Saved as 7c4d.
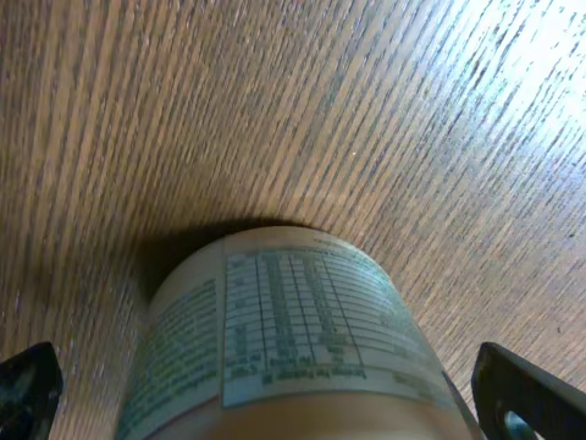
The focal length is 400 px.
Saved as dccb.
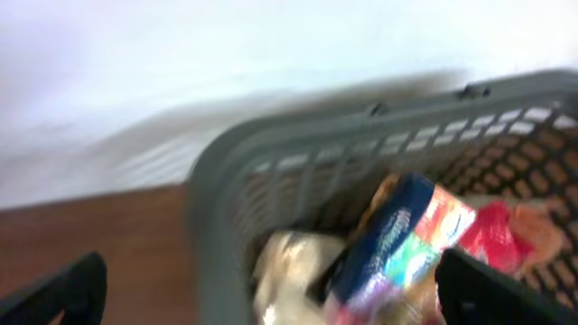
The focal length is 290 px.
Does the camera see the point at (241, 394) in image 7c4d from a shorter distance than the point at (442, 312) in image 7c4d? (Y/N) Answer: Y
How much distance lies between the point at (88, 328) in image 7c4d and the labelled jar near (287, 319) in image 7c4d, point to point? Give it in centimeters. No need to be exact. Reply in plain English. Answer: The distance is about 7 cm.
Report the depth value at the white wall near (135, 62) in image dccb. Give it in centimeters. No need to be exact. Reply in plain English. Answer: 29 cm, roughly.
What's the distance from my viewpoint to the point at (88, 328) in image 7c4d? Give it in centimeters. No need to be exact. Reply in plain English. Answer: Roughly 10 cm.
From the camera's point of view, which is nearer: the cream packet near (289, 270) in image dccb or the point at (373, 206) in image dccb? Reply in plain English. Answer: the cream packet near (289, 270) in image dccb
